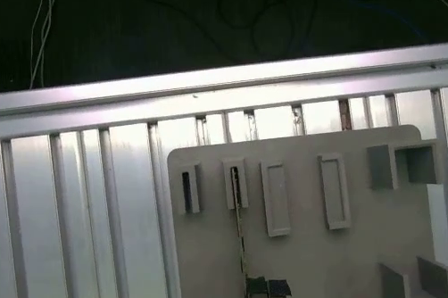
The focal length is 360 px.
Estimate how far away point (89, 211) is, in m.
0.29
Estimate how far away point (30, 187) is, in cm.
28.4
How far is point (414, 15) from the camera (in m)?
1.16
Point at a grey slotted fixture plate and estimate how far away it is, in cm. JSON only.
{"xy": [326, 231], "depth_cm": 28.3}
